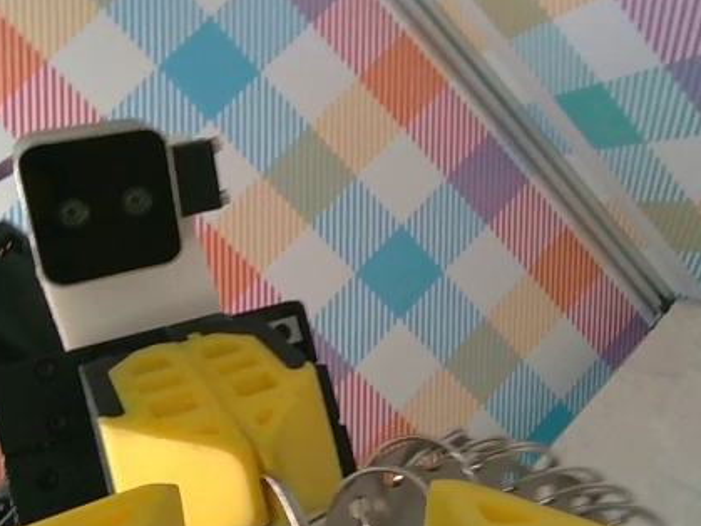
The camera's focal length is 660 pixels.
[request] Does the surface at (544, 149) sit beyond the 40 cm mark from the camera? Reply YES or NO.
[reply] YES
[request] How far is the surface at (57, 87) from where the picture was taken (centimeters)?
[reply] The surface at (57, 87) lies at roughly 72.2 cm from the camera.
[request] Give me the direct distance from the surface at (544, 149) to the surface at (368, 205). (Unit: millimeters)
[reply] Going straight from the surface at (544, 149) to the surface at (368, 205) covers 247 mm.
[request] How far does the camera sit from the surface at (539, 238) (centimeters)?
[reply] Measured from the camera, the surface at (539, 238) is 92.7 cm away.
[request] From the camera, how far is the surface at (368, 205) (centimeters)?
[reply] The surface at (368, 205) appears at a camera distance of 84.6 cm.
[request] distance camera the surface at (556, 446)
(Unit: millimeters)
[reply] The surface at (556, 446) sits 874 mm from the camera.
